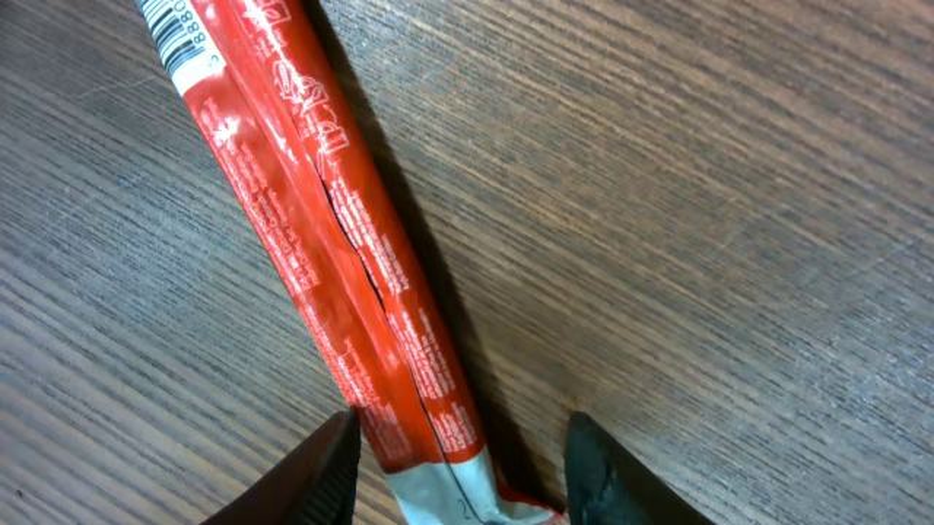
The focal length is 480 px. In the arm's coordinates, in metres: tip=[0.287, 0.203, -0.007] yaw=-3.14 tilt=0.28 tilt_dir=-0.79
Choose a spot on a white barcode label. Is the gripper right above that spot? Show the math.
White barcode label: pixel (193, 60)
Going straight down, the gripper lands at: (461, 435)
Error right in the image ≈ -0.049 m
Error up in the image ≈ 0.071 m
Image right, in the arm's axes = (cos(yaw), sin(yaw)) = (cos(-3.14), sin(-3.14)) = (-1.000, -0.002)
Image up, in the arm's axes = (-sin(yaw), cos(yaw)) = (0.002, -1.000)
Move = error right · image right + error up · image up = -0.049 · (-1.000, -0.002) + 0.071 · (0.002, -1.000) = (0.049, -0.071) m
Target = tip + move = (0.287, 0.203) + (0.049, -0.071) = (0.336, 0.132) m
Length of the move = √(0.049² + (-0.071)²) = 0.086 m
Lined up (within 0.02 m)? 0.086 ≥ 0.02, so no
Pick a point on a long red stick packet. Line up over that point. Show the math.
Long red stick packet: pixel (241, 56)
Going straight down, the gripper lands at: (461, 435)
Error right in the image ≈ -0.039 m
Error up in the image ≈ 0.071 m
Image right, in the arm's axes = (cos(yaw), sin(yaw)) = (cos(-3.14), sin(-3.14)) = (-1.000, -0.002)
Image up, in the arm's axes = (-sin(yaw), cos(yaw)) = (0.002, -1.000)
Move = error right · image right + error up · image up = -0.039 · (-1.000, -0.002) + 0.071 · (0.002, -1.000) = (0.039, -0.071) m
Target = tip + move = (0.287, 0.203) + (0.039, -0.071) = (0.326, 0.132) m
Length of the move = √(0.039² + (-0.071)²) = 0.081 m
Lined up already (within 0.02 m)? 0.081 ≥ 0.02, so no
